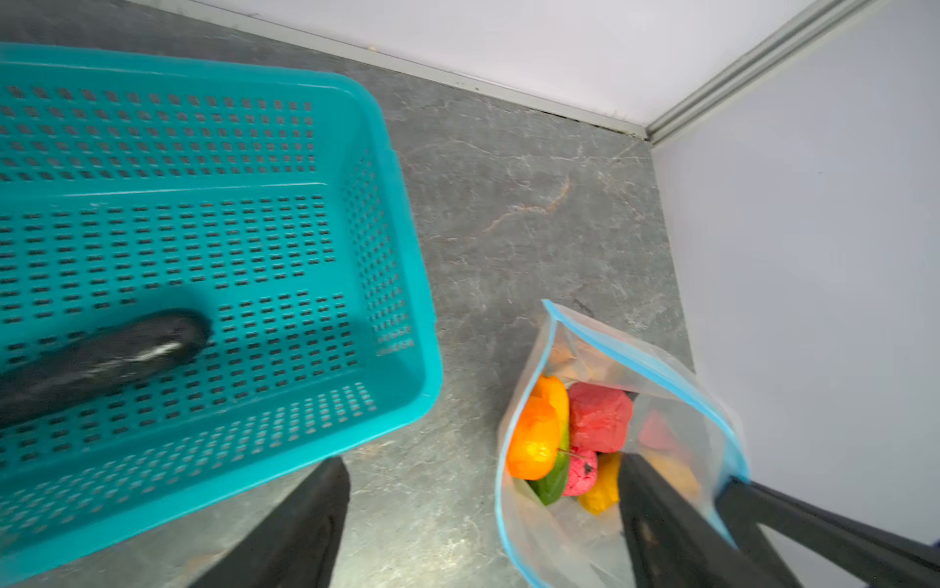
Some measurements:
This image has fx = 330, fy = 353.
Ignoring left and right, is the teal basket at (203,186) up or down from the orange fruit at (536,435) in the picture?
up
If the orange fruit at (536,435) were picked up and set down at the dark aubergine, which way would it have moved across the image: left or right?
left
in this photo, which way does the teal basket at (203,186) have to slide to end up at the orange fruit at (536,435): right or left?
right
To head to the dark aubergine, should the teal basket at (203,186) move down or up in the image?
down
